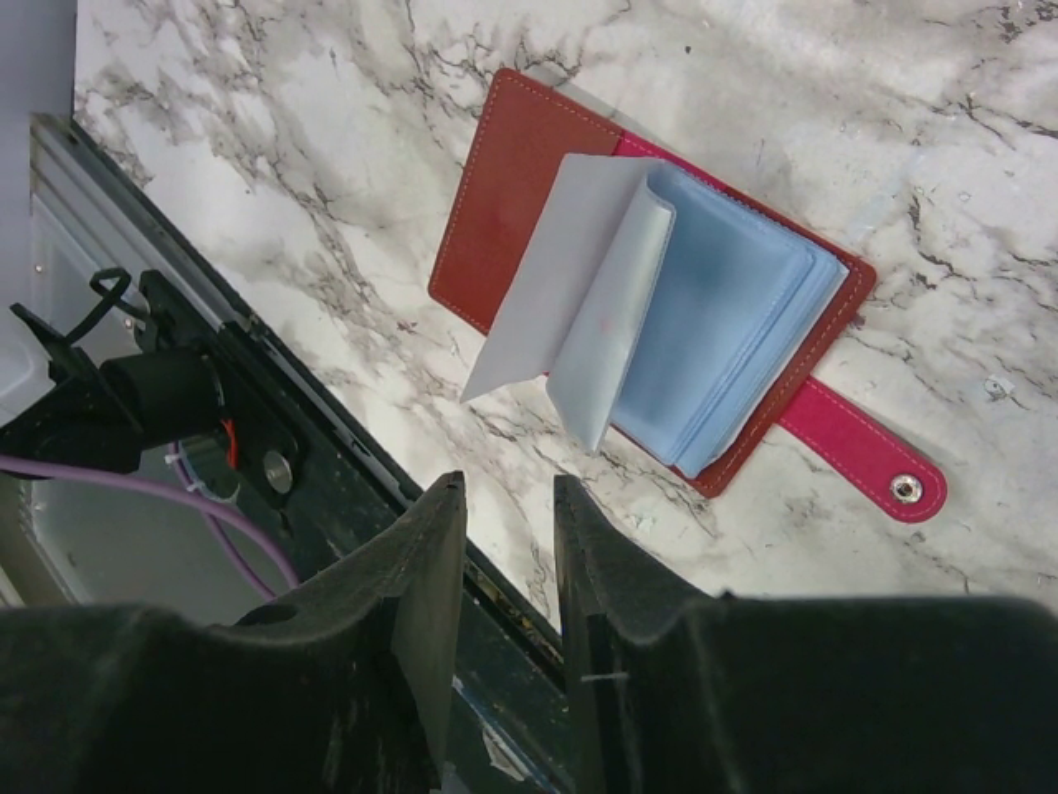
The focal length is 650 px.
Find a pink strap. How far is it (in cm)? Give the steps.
Location: (872, 459)
Edge pixels: (795, 397), (937, 511)
Size in pixels = √((937 - 795)² + (511 - 397)²) = 182 px
Real size ≈ 5.6 cm
Depth = focal length × real size / size in pixels = 650 × 5.6 / 182 = 20.0 cm
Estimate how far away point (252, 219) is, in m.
0.391
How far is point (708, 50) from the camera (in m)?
0.218
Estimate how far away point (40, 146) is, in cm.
54.1
